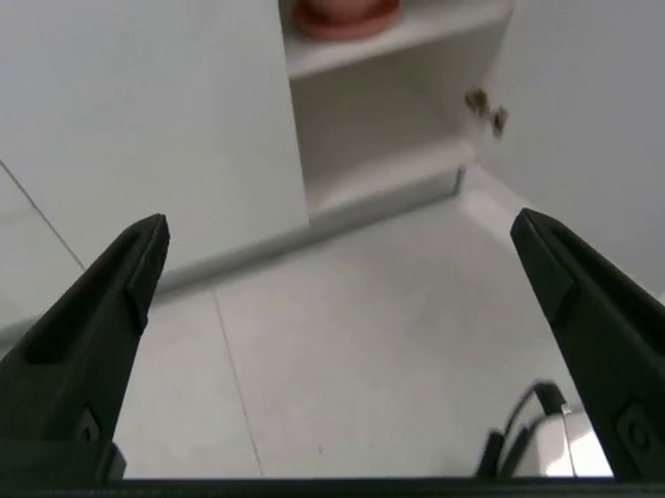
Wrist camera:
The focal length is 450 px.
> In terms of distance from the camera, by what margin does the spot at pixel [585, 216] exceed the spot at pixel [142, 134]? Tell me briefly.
Around 15.7 centimeters deeper.
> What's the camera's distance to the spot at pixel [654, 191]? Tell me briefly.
63.5 centimeters, roughly.
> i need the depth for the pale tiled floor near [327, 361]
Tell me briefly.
76.4 centimeters or so.
